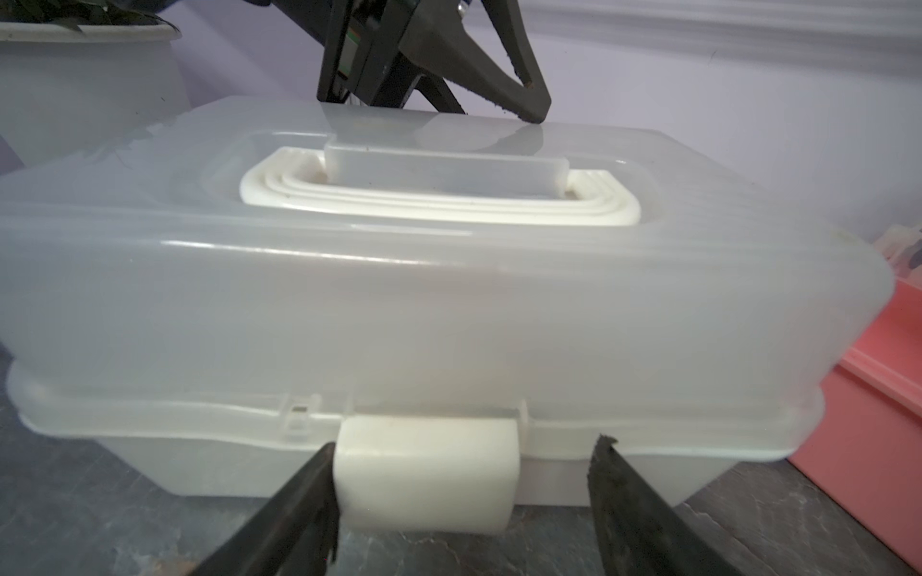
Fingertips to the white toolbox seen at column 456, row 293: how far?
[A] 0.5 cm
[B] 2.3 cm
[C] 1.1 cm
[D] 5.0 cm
[D] 5.0 cm
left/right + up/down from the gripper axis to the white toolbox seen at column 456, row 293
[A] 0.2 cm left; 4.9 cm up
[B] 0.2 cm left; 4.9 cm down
[A] 0.2 cm left; 4.9 cm up
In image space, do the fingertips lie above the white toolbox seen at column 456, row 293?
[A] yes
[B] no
[B] no
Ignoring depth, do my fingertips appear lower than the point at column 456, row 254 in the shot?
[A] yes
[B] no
[A] yes
